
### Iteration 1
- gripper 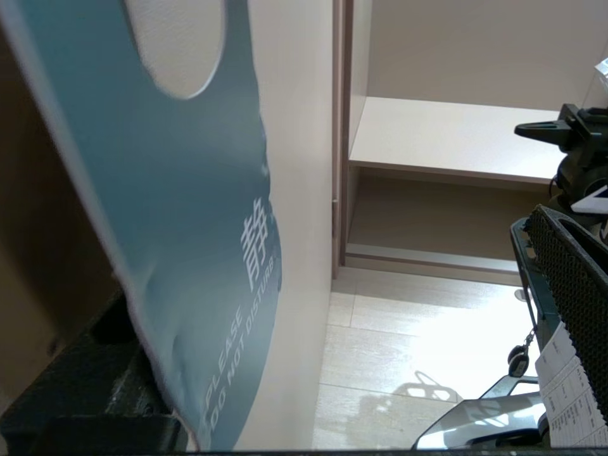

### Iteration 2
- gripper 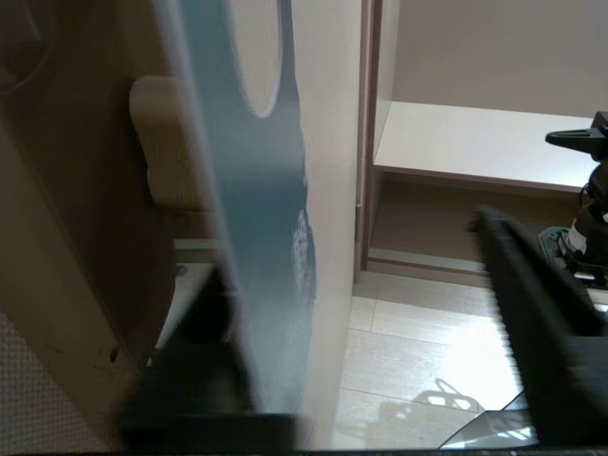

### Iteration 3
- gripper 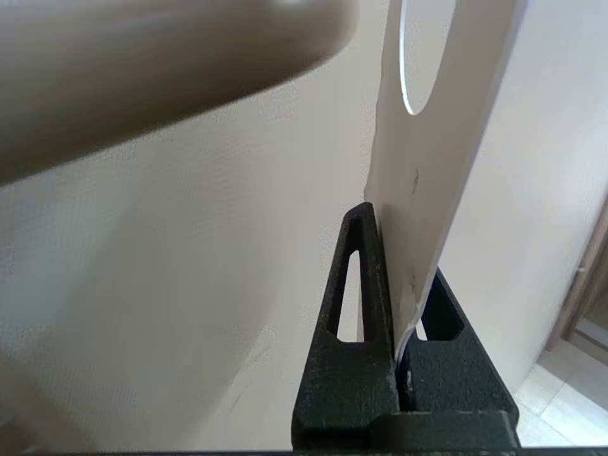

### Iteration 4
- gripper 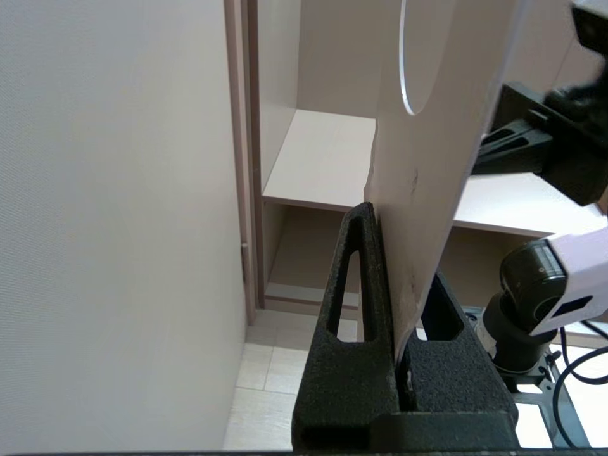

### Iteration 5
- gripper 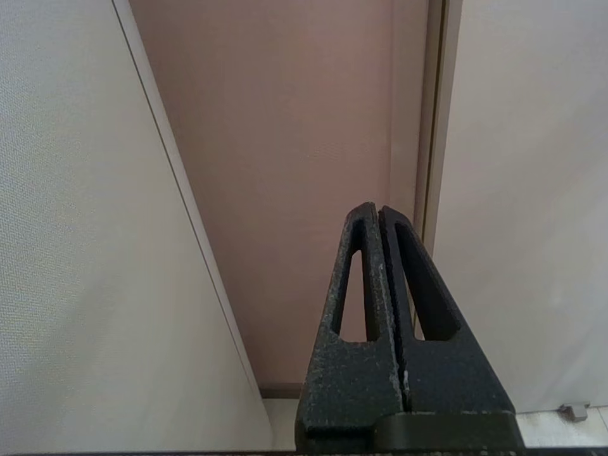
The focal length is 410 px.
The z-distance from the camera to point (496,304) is 60.9 cm.
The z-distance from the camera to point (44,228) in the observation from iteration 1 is 9.7 cm.
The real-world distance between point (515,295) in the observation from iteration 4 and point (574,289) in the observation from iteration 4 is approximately 5.6 cm.
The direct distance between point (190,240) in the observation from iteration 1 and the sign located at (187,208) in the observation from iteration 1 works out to 0.7 cm.
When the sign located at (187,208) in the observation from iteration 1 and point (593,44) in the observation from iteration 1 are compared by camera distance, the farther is point (593,44) in the observation from iteration 1.
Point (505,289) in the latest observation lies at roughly 58.9 cm from the camera.
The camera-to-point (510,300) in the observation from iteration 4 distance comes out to 44.5 cm.
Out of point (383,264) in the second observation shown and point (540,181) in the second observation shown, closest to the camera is point (540,181) in the second observation shown.
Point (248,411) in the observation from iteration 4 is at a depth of 100.9 cm.
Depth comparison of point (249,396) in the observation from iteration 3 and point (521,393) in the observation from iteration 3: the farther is point (521,393) in the observation from iteration 3.
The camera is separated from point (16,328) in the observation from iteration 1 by 9.8 cm.
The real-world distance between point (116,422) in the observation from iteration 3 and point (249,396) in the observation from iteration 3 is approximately 9.6 cm.
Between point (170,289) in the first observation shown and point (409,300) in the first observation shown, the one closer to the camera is point (170,289) in the first observation shown.
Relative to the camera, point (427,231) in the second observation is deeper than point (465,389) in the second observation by 39.3 cm.
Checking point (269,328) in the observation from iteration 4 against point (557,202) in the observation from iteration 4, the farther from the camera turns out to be point (269,328) in the observation from iteration 4.
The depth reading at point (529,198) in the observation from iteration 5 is 49.5 cm.
